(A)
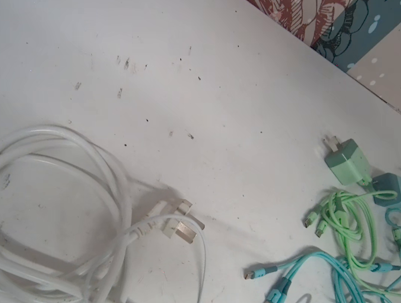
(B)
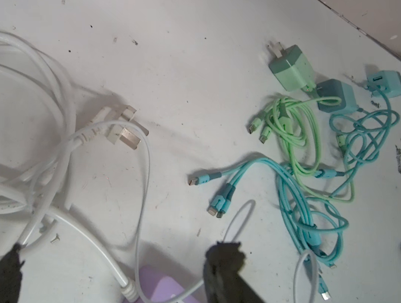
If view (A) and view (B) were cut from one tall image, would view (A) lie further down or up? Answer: up
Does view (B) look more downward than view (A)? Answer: yes
